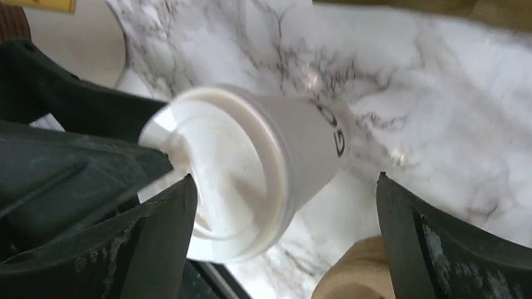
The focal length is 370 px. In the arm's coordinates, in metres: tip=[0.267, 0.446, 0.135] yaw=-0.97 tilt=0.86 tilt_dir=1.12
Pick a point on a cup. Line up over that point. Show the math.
Cup: at (257, 154)
Spot straight below the gripper: (285, 186)
Error right in the image ≈ -0.010 m
Error up in the image ≈ 0.013 m
Image right, in the arm's axes = (cos(yaw), sin(yaw)) = (cos(-0.97), sin(-0.97)) = (0.565, -0.825)
Image up, in the arm's axes = (-sin(yaw), cos(yaw)) = (0.825, 0.565)
Move = error right × image right + error up × image up = -0.010 × (0.565, -0.825) + 0.013 × (0.825, 0.565) = (0.005, 0.016) m
New position = tip + move = (0.267, 0.446) + (0.005, 0.016) = (0.272, 0.462) m
Distance to move = √(0.005² + 0.016²) = 0.017 m
Lined up to begin with (within 0.02 m)? 0.017 < 0.02, so yes
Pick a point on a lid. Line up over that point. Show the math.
Lid: at (208, 145)
Spot straight below the gripper: (285, 186)
Error right in the image ≈ -0.039 m
Error up in the image ≈ 0.014 m
Image right, in the arm's axes = (cos(yaw), sin(yaw)) = (cos(-0.97), sin(-0.97)) = (0.565, -0.825)
Image up, in the arm's axes = (-sin(yaw), cos(yaw)) = (0.825, 0.565)
Move = error right × image right + error up × image up = -0.039 × (0.565, -0.825) + 0.014 × (0.825, 0.565) = (-0.010, 0.040) m
New position = tip + move = (0.267, 0.446) + (-0.010, 0.040) = (0.257, 0.486) m
Distance to move = √((-0.010)² + 0.040²) = 0.041 m
Lined up to begin with (within 0.02 m)? 0.041 ≥ 0.02, so no
